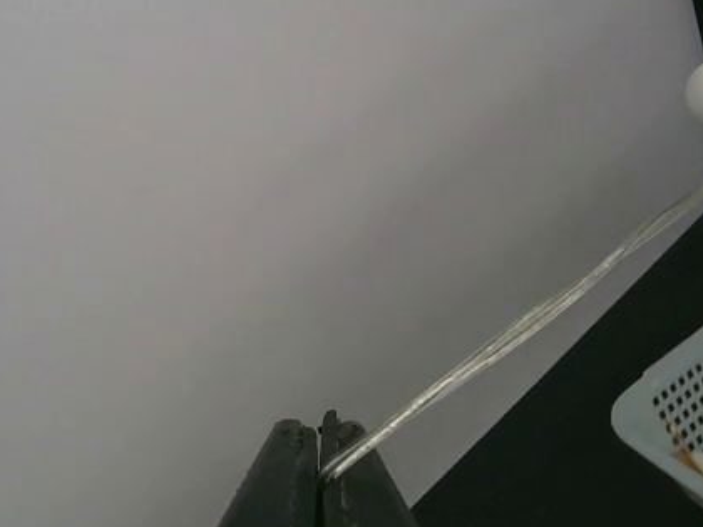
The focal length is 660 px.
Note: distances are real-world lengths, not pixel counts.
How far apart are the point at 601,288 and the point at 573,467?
0.249 metres

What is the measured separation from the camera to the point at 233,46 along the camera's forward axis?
51.6cm

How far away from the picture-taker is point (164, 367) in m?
0.536

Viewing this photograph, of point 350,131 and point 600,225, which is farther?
point 600,225

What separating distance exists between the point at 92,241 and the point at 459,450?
458 millimetres

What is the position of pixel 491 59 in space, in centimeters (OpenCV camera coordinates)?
(14.2, -20.9, 66.7)

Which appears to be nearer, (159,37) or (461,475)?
(159,37)

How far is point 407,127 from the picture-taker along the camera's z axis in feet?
2.051

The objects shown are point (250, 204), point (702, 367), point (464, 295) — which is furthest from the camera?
point (464, 295)

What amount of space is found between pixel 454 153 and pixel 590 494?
1.150ft

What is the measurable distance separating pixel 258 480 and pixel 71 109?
452 mm

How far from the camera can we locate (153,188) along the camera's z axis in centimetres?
50.3

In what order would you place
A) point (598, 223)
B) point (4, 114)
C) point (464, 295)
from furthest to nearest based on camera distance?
point (598, 223), point (464, 295), point (4, 114)

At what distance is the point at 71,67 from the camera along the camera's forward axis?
1.488 ft

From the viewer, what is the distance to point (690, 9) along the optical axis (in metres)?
0.834

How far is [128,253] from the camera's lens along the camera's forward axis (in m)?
0.502

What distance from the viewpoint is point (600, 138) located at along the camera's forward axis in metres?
0.779

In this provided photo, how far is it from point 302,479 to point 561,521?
0.625 meters

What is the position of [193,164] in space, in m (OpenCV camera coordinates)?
(-0.127, -0.079, 0.517)

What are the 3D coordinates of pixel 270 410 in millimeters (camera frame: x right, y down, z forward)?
(-74, 133, 599)

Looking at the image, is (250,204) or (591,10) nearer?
(250,204)

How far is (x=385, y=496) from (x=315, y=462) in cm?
1.3

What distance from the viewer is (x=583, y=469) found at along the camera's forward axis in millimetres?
666
